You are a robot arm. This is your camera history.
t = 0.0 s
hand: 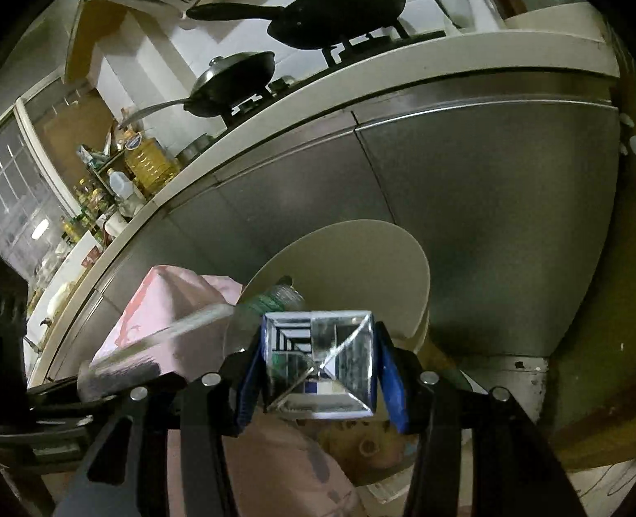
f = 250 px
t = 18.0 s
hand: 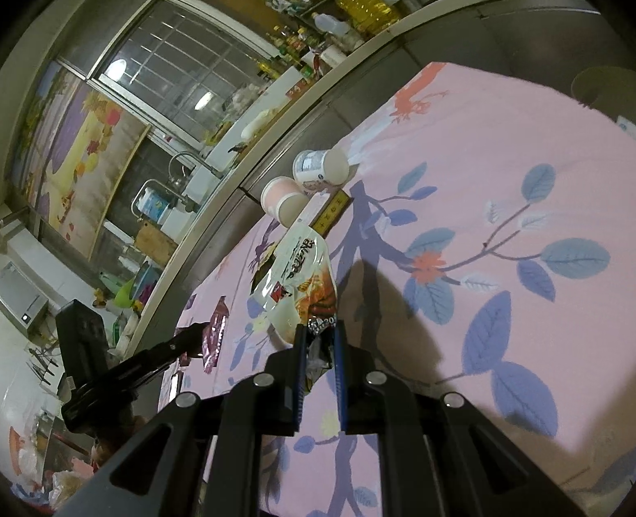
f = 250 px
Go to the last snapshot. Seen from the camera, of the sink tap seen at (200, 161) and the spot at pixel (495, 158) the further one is the sink tap seen at (200, 161).
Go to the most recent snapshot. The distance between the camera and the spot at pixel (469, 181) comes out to 17.4 cm.
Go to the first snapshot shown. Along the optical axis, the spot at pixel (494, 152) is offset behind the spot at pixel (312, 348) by 13.7 cm.
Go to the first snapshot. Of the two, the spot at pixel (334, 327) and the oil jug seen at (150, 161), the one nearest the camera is the spot at pixel (334, 327).
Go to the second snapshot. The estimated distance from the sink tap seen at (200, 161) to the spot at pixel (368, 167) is 101.8 cm.
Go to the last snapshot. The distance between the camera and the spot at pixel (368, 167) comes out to 31.6 cm.
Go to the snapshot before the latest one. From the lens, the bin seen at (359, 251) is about 26.7 cm away.
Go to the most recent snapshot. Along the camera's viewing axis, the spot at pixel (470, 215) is 16.0 cm out.
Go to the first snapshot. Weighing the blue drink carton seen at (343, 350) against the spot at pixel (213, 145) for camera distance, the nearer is the blue drink carton seen at (343, 350).
